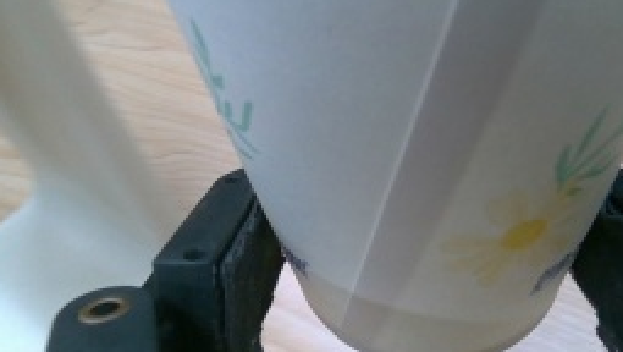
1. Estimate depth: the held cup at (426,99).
Its depth is about 4.6 cm.
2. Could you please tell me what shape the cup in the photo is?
The cup is round and tapered, getting narrower towards its base.
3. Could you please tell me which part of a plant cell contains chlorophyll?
Chlorophyll is found in the chloroplasts of a plant cell.
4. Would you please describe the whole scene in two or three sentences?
A pale cup decorated with yellow flowers and green leaves is between the black jaws of a gripper. Behind it is a light surface with a wood-grain pattern. A blurry white object with a curved outline is on the left.
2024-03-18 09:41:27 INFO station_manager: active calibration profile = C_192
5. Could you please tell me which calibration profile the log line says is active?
The active calibration profile is C_192.
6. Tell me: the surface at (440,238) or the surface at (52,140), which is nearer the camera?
I'd say the surface at (440,238).
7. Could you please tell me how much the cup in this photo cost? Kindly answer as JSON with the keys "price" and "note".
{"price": null, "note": "I'm sorry, but the price of the cup can't be told from the photo."}
